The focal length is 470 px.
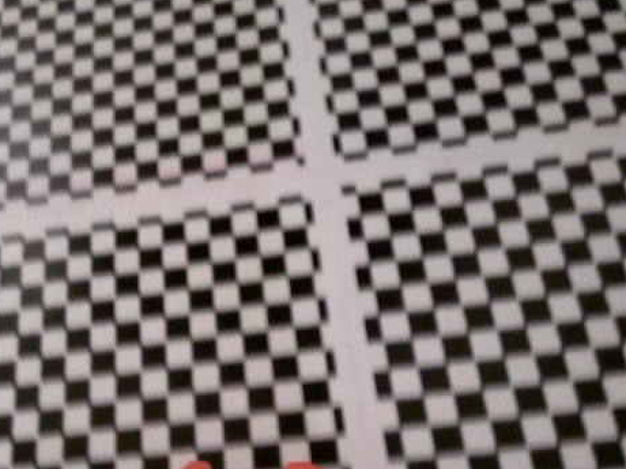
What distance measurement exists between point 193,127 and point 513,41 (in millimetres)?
80

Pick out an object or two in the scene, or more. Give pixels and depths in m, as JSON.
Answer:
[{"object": "checkered mat", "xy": [485, 326], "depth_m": 0.103}]

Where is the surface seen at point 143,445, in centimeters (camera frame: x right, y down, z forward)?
(-3.5, 4.4, 9.4)

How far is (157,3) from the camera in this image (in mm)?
120

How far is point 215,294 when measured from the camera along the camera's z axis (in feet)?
0.335

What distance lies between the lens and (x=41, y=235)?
0.337ft

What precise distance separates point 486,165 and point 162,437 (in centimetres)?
9.3

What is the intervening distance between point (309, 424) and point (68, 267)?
2.48 inches

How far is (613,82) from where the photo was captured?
4.71 inches

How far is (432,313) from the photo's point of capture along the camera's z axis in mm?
104

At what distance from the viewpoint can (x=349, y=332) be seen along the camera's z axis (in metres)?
0.101

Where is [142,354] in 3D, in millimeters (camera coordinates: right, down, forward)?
(-37, 26, 98)

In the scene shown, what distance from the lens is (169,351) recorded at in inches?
3.89

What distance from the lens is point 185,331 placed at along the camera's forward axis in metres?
0.100

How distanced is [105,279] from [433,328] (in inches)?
2.85
